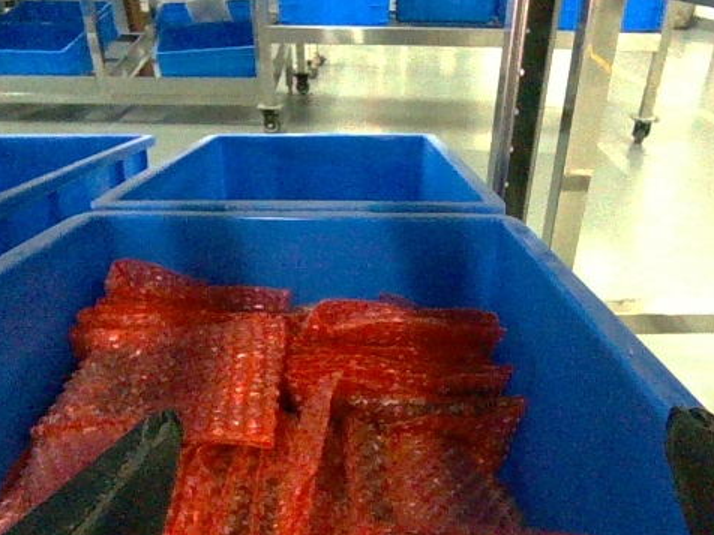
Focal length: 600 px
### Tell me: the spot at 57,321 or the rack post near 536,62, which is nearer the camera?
the spot at 57,321

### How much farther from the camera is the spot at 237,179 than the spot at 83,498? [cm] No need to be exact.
86cm

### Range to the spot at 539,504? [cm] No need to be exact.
33cm

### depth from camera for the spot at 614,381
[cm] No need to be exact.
25cm

